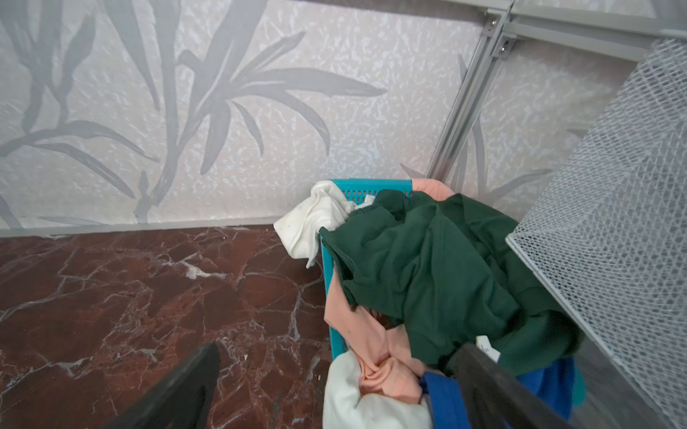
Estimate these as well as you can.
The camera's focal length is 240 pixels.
Q: closer to the fingertips — the royal blue cloth t-shirt at 446,397 or the teal slotted plastic basket at 366,186?
A: royal blue cloth t-shirt
Q: With respect to the gripper's fingertips, which is closer: the large crumpled dark forest-green t-shirt at 428,267 or the white t-shirt at 312,222?
A: large crumpled dark forest-green t-shirt
Q: Does a forward move of 0.2m take the gripper's fingertips past the peach-orange t-shirt at 371,345? (yes/no)
A: Yes
